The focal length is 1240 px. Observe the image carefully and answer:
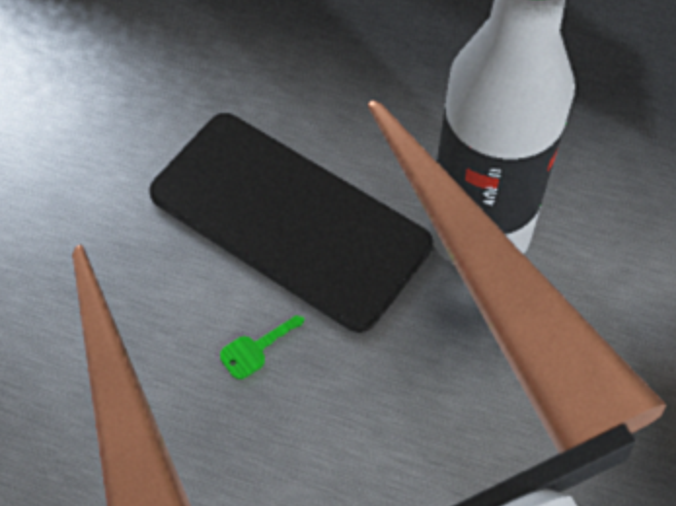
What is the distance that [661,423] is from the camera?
66.7 centimetres

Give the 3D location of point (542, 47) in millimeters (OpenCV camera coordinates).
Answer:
(92, -93, 561)

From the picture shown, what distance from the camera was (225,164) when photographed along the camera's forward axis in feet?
2.41

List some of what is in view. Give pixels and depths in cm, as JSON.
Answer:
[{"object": "bottle", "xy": [513, 86], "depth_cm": 57.5}, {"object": "phone", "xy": [293, 220], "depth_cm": 71.5}, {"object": "key", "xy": [252, 349], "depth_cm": 68.0}]

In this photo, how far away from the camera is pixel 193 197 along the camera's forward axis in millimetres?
722

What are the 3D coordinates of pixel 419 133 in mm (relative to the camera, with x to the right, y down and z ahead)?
(50, -73, 758)

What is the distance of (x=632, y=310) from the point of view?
27.56 inches

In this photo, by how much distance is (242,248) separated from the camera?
0.70m

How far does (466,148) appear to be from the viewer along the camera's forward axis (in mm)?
617

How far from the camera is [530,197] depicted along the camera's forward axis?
65.1 cm

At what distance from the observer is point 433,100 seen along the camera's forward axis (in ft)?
2.53
